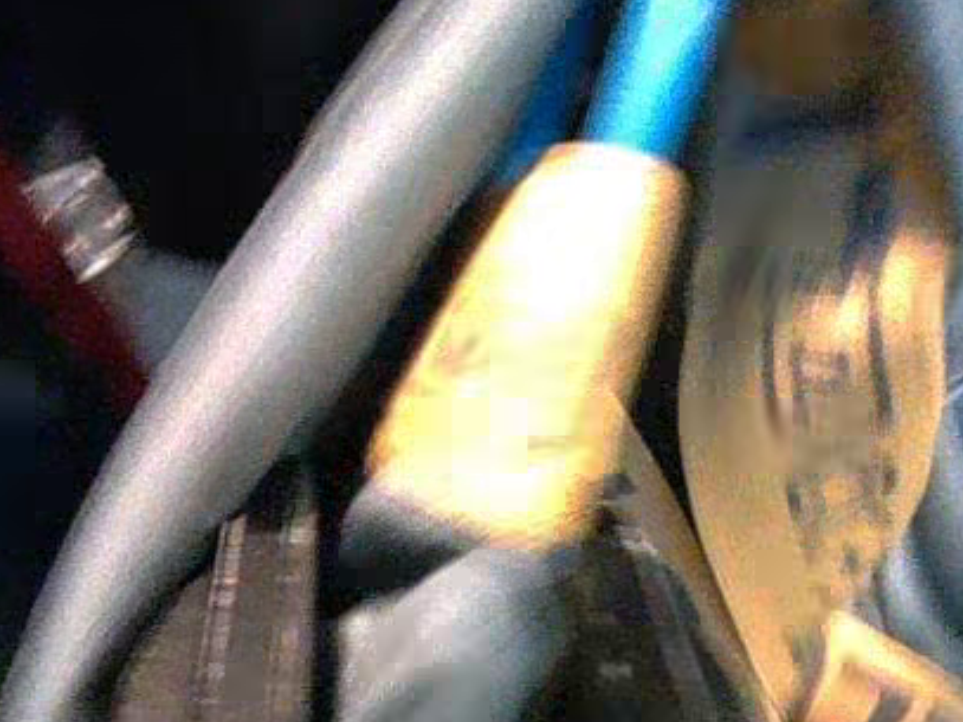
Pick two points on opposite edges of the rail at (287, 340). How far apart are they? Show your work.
True size: about 1.4 cm
Opposite edges: (206, 294), (350, 376)
Size in the image = sqrt((350 - 206)^2 + (376 - 294)^2) = 166 px
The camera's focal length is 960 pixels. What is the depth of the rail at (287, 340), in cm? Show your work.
Distance from the camera = focal length * true size / size in the image = 960 * 1.4 / 166 = 8.1 cm
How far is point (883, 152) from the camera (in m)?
0.117
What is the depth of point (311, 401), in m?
0.076
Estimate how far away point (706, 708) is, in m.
0.065
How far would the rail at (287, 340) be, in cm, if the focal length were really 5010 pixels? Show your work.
Distance from the camera = focal length * true size / size in the image = 5010 * 1.4 / 166 = 42.3 cm
